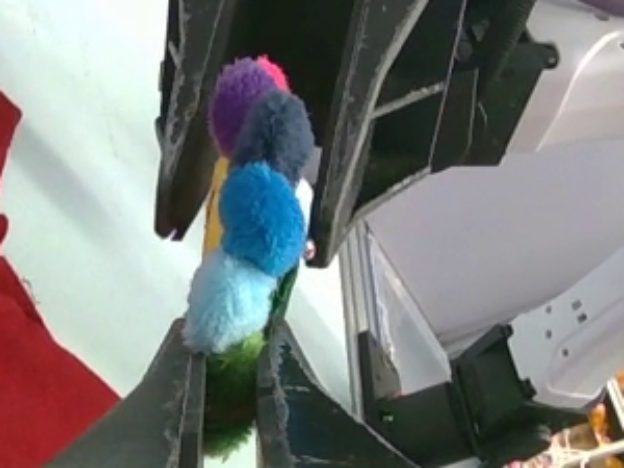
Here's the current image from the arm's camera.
depth reading for pixel (304, 3) (meters) = 0.195
Distance (pixel (327, 466), pixel (113, 94)) (meters) = 0.413
excess range of pixel (539, 102) relative to pixel (327, 466) (meters) = 0.264
farther one between pixel (109, 398) and pixel (169, 421) = pixel (109, 398)
camera depth of pixel (475, 223) (meters) = 0.921
depth reading for pixel (113, 94) (meters) = 0.463
